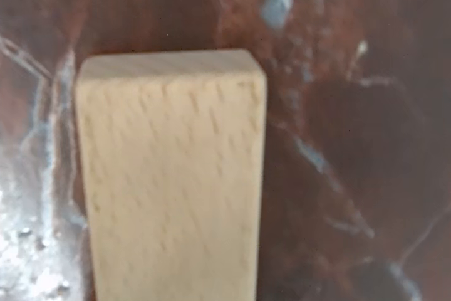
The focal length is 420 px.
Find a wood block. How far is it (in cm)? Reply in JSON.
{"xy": [171, 111], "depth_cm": 6.4}
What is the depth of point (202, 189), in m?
0.069
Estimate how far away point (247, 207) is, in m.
0.071
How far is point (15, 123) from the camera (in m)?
0.077
